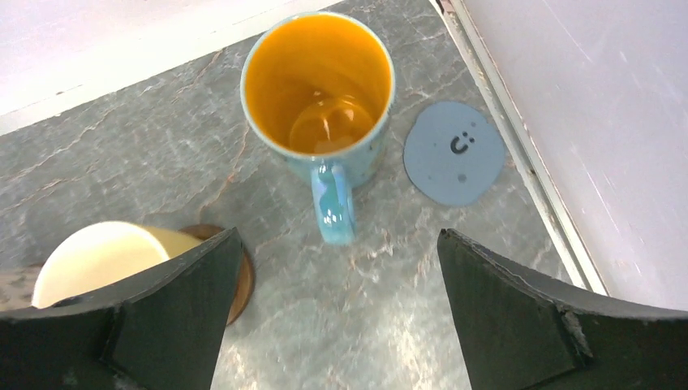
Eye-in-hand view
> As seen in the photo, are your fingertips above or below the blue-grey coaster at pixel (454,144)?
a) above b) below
b)
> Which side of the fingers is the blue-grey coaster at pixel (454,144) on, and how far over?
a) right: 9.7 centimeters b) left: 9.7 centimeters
a)
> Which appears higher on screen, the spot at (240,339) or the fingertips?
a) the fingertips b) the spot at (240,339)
a)
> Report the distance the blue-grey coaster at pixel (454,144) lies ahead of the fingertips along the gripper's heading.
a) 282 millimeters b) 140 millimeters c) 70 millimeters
b)
